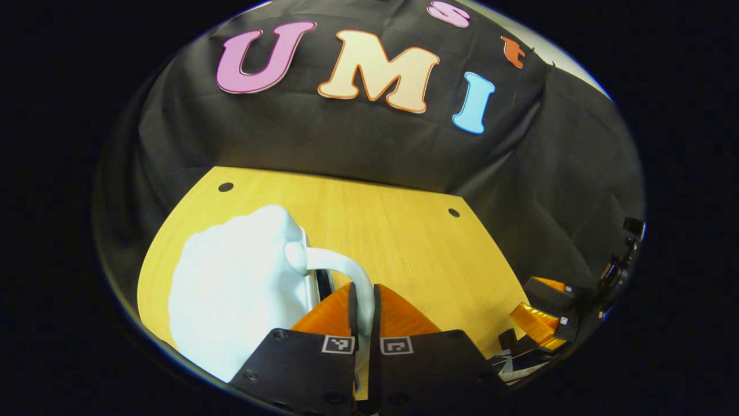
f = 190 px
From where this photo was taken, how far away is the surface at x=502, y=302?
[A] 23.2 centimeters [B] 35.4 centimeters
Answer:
B
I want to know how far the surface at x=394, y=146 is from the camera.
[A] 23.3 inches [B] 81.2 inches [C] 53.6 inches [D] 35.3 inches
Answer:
A
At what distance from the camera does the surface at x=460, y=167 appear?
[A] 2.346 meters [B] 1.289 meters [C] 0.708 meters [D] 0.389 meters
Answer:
C
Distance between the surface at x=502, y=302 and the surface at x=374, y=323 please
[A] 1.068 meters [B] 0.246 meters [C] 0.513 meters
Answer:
C
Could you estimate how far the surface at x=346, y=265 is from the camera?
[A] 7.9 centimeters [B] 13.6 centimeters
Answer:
B
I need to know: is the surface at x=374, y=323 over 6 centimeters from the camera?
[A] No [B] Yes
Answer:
B
